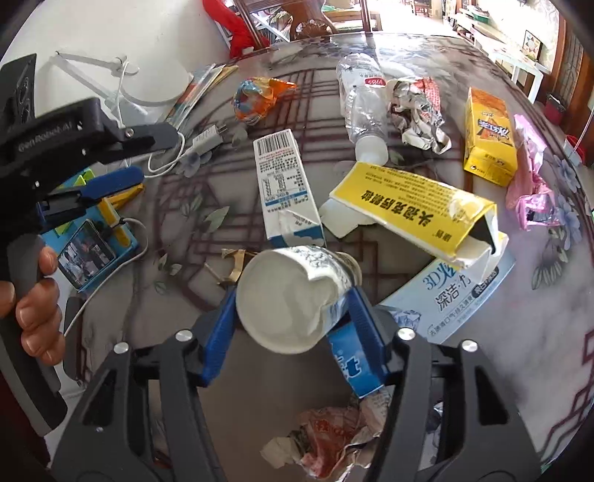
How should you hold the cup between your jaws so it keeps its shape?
Grip it lightly, without squeezing.
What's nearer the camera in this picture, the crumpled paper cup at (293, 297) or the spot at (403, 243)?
The crumpled paper cup at (293, 297).
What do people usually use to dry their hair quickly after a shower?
A hair dryer
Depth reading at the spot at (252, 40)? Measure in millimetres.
696 millimetres.
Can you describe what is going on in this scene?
A gripper with blue pads is reaching over a patterned table scattered with litter, including empty cartons, crumpled wrappers and a clear plastic bottle. A white cup is between its jaws. At the left, a hand is holding a black device, with a phone and some cables nearby.
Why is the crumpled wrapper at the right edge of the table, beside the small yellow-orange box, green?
That wrapper is actually pink, not green.
